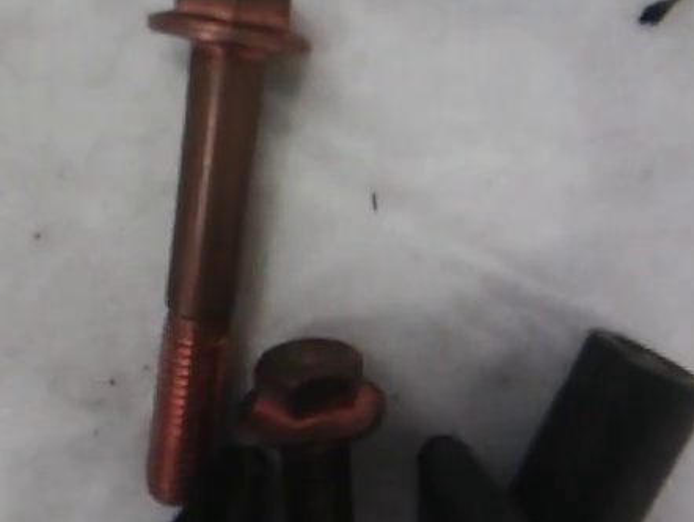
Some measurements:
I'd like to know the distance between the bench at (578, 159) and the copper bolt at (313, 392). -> It comes to 4.9 cm.
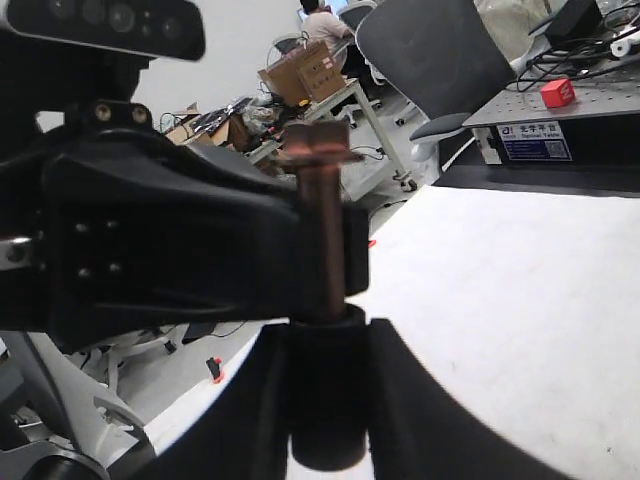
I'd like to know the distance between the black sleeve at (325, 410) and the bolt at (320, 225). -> It comes to 4.0 cm.
